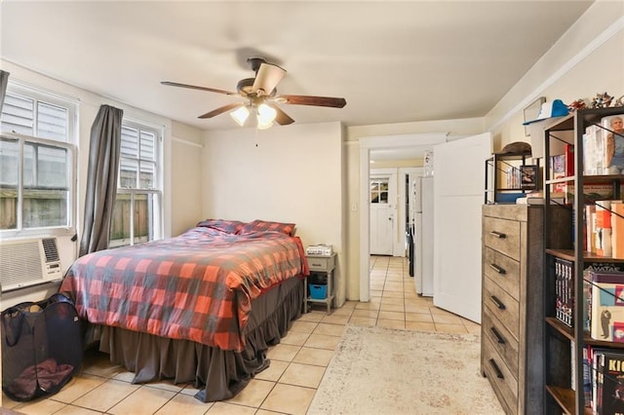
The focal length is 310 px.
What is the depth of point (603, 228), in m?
1.305
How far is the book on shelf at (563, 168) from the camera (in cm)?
162.6
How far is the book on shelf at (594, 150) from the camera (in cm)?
132.4
